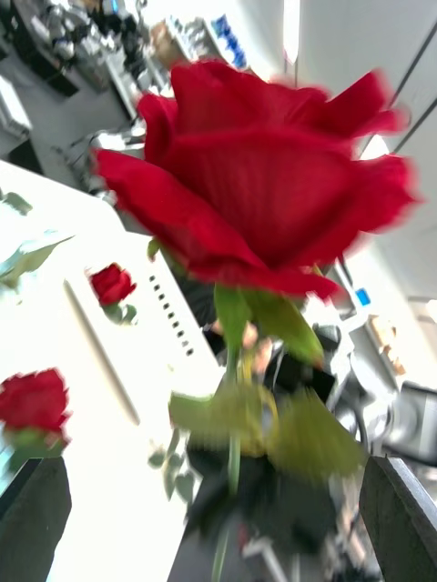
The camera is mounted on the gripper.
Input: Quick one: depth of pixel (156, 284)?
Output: Maybe 85.2 cm.
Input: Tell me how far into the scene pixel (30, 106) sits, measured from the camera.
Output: Around 269.5 cm.
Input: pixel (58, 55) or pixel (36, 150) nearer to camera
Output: Pixel (36, 150) is closer.
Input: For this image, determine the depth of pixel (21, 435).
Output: Pixel (21, 435) sits about 36.6 cm away.
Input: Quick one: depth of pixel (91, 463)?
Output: I'd say 48.2 cm.
